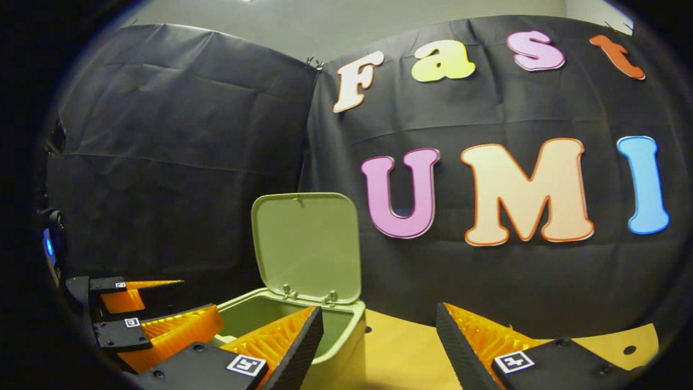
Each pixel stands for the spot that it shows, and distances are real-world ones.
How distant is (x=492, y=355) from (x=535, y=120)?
66.5cm

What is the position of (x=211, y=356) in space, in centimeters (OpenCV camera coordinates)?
(-6.1, 7.1, 6.1)

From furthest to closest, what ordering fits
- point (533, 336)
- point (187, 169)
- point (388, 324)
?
point (187, 169)
point (388, 324)
point (533, 336)

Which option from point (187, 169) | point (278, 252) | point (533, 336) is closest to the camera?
point (278, 252)

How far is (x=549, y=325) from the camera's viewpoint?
0.34 m

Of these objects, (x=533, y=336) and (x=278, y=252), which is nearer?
(x=278, y=252)

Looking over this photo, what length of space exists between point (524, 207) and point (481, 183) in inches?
5.41

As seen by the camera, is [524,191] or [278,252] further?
[524,191]

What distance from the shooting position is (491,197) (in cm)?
52.6

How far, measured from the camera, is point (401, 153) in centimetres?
74.8

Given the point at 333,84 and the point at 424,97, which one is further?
the point at 333,84

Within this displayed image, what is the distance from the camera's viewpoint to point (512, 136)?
0.50 metres

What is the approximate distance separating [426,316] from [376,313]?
0.654 ft

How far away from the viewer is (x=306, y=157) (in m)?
1.15

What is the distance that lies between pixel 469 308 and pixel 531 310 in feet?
0.62

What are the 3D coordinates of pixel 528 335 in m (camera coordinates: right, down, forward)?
(0.483, 0.418, 0.376)

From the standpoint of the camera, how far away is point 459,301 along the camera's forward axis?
1.787 ft

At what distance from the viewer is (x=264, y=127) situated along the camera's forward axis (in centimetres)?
102.5

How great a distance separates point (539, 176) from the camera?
43.8 cm

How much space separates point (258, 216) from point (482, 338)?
1.016 feet

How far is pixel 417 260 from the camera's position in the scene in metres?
0.66

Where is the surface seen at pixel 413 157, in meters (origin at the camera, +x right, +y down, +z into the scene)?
(0.204, -0.137, 0.703)

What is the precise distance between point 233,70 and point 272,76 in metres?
0.22
